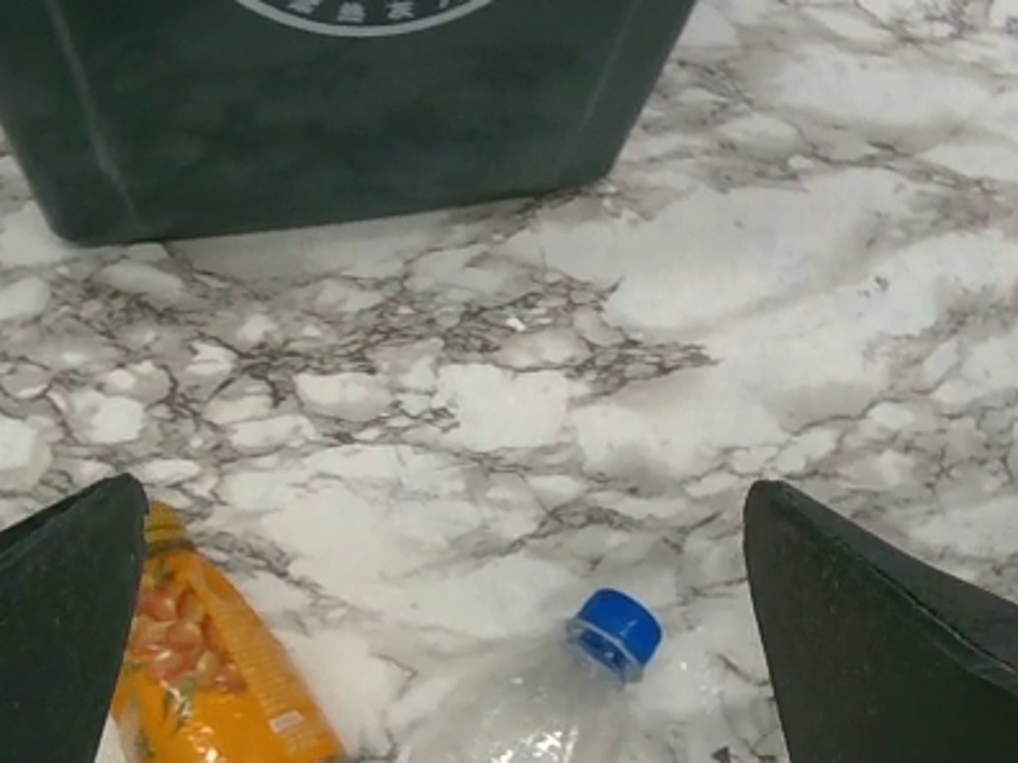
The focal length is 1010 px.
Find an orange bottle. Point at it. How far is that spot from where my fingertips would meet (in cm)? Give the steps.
Where the fingertips would meet: pixel (443, 505), depth ≈ 14.9 cm
Orange bottle: pixel (232, 748), depth ≈ 28.8 cm
Ahead = object depth - fingertip depth = 28.8 - 14.9 = 13.9 cm
Right of the fingertips ≈ -6.7 cm
Down from the fingertips ≈ 8.8 cm
Total distance = √(ahead² + right² + down²) = √(13.9² + (-6.7)² + 8.8²) = 17.8 cm
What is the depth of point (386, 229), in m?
0.462
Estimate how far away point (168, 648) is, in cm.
30.0
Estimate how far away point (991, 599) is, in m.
0.096
